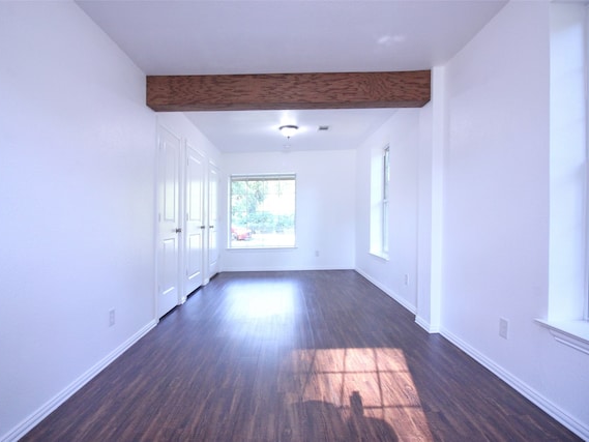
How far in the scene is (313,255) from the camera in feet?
20.9

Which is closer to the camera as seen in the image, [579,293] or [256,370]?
[579,293]

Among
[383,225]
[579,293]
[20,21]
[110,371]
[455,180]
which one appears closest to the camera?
[20,21]

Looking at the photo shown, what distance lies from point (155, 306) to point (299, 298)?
5.89ft

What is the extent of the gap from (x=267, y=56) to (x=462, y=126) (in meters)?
1.66

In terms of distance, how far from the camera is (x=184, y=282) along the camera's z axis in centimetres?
399

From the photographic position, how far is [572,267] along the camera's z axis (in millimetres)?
1711

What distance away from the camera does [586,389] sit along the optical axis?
1.53 meters

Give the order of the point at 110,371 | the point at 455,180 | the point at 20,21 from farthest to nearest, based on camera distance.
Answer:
1. the point at 455,180
2. the point at 110,371
3. the point at 20,21

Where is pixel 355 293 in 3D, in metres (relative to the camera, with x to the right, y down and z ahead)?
(0.84, 1.01, 4.38)

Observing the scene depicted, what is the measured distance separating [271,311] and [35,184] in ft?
8.43

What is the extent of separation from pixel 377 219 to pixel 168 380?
404 centimetres

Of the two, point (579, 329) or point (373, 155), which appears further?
point (373, 155)

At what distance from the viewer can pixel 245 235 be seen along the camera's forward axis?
20.9ft

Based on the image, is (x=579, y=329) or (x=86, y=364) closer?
(x=579, y=329)

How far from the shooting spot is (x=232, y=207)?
20.9 feet

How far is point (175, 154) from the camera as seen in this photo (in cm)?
362

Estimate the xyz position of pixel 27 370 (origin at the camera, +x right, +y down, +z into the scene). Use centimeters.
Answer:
(-133, 74, 151)

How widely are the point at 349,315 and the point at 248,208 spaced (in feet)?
11.7

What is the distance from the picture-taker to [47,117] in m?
1.64

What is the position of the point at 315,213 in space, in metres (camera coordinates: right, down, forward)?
(0.41, -0.15, 6.33)

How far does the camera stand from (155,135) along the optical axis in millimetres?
3039

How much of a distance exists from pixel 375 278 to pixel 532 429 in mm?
3411
